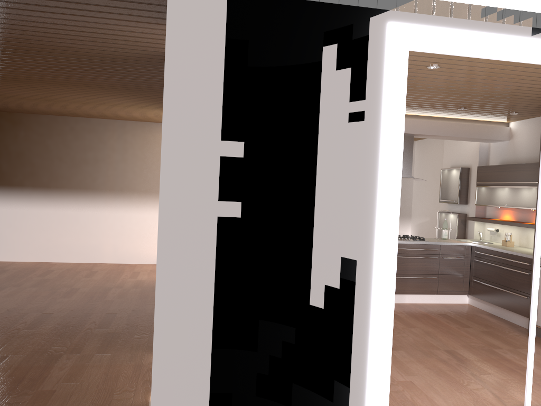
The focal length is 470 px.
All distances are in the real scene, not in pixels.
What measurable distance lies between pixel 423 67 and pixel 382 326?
2.42m

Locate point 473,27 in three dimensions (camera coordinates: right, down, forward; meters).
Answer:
(1.31, -1.13, 3.02)

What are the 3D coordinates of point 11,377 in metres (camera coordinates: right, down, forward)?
(-2.00, 1.35, 3.63)

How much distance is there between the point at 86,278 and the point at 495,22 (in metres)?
6.60

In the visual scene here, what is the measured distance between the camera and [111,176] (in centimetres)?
879

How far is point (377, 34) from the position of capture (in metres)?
2.91

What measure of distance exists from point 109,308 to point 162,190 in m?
3.53

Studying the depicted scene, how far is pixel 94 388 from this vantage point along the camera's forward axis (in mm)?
3496

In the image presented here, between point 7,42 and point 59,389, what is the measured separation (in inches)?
114

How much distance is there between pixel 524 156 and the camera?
6600 millimetres

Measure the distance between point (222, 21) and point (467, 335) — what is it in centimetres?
440

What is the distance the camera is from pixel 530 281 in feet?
18.4

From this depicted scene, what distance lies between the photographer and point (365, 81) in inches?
115

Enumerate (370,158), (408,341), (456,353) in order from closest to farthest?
1. (370,158)
2. (456,353)
3. (408,341)

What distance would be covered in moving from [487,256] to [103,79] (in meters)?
5.44

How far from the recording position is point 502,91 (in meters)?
4.95

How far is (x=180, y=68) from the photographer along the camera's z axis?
2.72m

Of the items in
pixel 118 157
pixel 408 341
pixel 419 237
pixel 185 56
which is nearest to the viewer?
pixel 185 56

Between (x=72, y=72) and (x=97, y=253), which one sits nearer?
(x=72, y=72)

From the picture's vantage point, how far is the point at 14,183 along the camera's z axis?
8505 mm

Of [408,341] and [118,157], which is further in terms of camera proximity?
[118,157]

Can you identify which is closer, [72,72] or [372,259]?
[372,259]

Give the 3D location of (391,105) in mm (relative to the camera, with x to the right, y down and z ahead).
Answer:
(759, -613, 2947)
